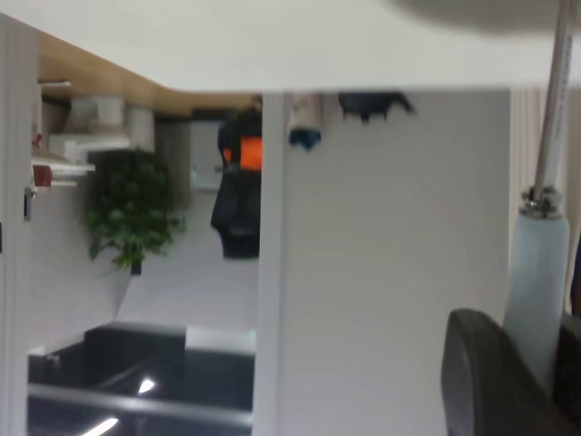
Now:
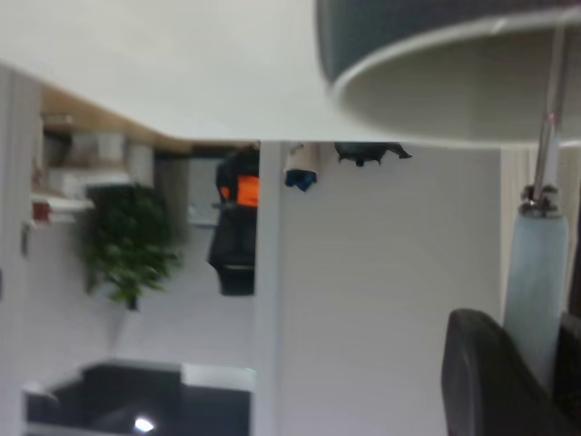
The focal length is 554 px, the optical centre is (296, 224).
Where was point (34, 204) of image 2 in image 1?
[36, 169]
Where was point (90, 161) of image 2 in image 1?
[90, 126]
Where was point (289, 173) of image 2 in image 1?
[292, 132]
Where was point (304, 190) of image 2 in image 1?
[308, 150]
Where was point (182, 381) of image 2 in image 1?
[187, 345]
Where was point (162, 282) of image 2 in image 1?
[165, 247]
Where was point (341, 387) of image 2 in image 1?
[345, 348]
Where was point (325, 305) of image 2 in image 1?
[329, 267]
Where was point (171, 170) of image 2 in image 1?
[172, 134]
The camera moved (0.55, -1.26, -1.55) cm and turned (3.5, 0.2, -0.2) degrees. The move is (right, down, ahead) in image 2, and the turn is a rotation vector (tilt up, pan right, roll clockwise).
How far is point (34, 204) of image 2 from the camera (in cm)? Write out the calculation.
Same point in image 1: (36, 169)
Lens distortion: small
Corrected for the turn = (36, 169) rotated by (-3.5, -0.2, 0.2) degrees = (35, 202)
Parallax in y = 202 - 204 = -2 px, too small to triangulate
Estimated depth: about 236.9 cm
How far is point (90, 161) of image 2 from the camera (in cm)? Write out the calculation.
Same point in image 1: (90, 126)
Lens distortion: small
Corrected for the turn = (90, 126) rotated by (-3.5, -0.2, 0.2) degrees = (90, 160)
Parallax in y = 160 - 161 = -1 px, too small to triangulate
Estimated depth: about 457.3 cm
